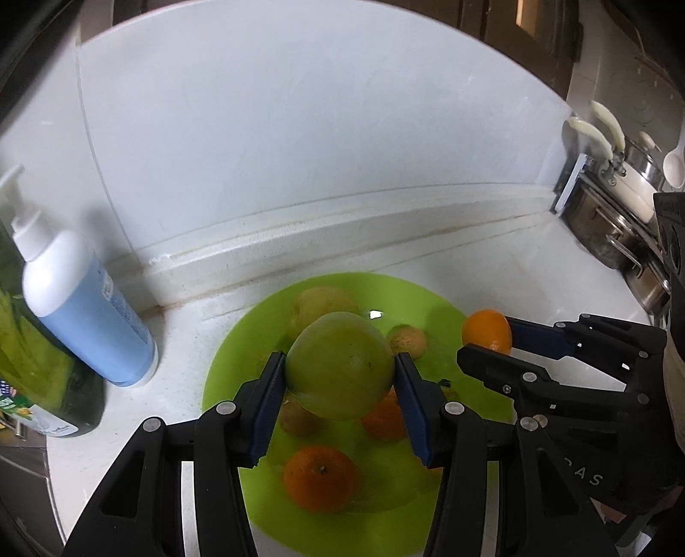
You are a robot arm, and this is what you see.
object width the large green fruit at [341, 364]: 4.5 cm.
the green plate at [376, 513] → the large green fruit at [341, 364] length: 11.3 cm.
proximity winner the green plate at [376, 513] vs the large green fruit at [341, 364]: The large green fruit.
